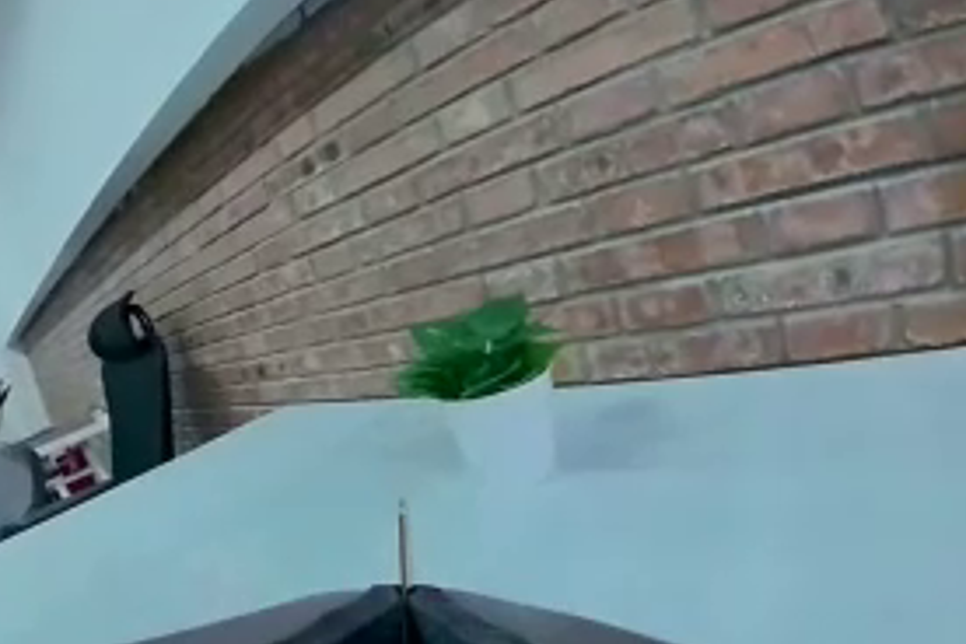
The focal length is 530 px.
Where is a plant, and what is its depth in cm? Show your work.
Location: (491, 351)
Endpoints: (401, 382), (548, 326)
Size in pixels = √((548 - 401)² + (382 - 326)²) = 157 px
Physical size ≈ 13.9 cm
Distance from the camera = focal length × physical size / size in pixels = 530 × 13.9 / 157 = 46.9 cm
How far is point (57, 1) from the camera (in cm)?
114.3
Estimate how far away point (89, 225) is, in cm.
147.7
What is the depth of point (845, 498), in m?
0.28
